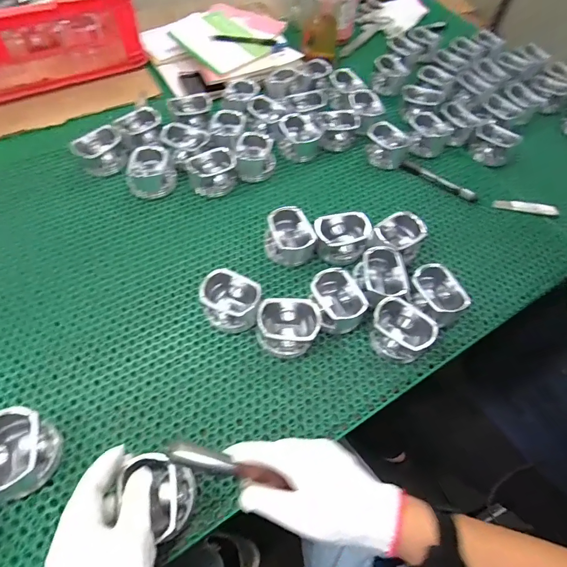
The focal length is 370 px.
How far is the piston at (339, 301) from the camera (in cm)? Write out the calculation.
Endpoints: (328, 268), (348, 333)
Physical size ≈ 9.1 cm
Size in pixels = √((348 - 328)² + (333 - 268)²) = 68 px
Depth = focal length × physical size / size in pixels = 370 × 9.1 / 68 = 49.5 cm
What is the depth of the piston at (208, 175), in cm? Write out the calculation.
Endpoints: (186, 172), (237, 172)
Physical size ≈ 8.4 cm
Size in pixels = 237 - 186 = 51 px
Depth = focal length × physical size / size in pixels = 370 × 8.4 / 51 = 60.9 cm
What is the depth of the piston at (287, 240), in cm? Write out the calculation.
Endpoints: (290, 206), (290, 267)
Physical size ≈ 9.1 cm
Size in pixels = 267 - 206 = 61 px
Depth = focal length × physical size / size in pixels = 370 × 9.1 / 61 = 55.2 cm
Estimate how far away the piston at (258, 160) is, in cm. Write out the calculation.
Endpoints: (254, 131), (254, 183)
Physical size ≈ 9.2 cm
Size in pixels = 183 - 131 = 52 px
Depth = focal length × physical size / size in pixels = 370 × 9.2 / 52 = 65.5 cm
